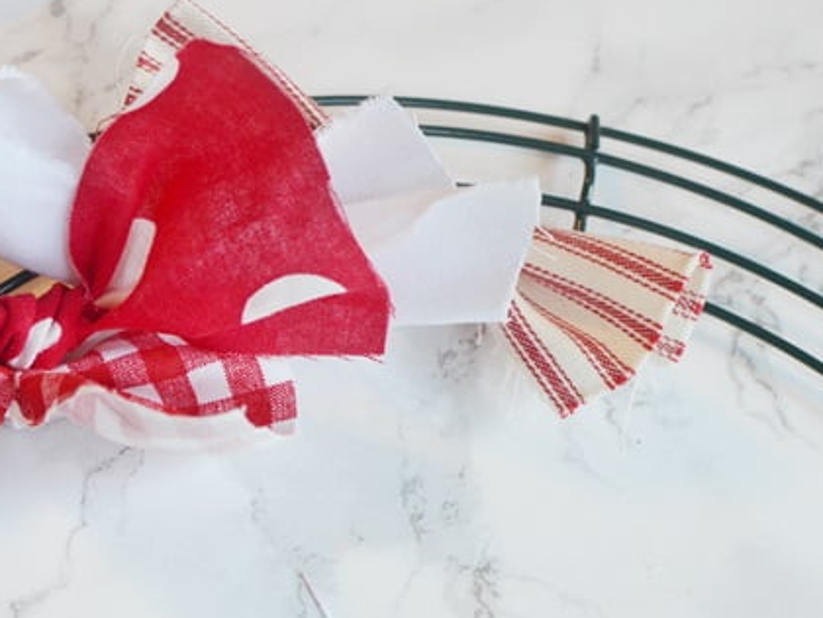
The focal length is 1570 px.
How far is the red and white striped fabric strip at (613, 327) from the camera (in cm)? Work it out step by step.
Endpoints: (502, 323), (694, 323)
Physical size ≈ 6.3 cm
Size in pixels = 694 - 502 = 192 px
Distance from the camera = focal length · physical size / size in pixels = 1570 · 6.3 / 192 = 51.5 cm
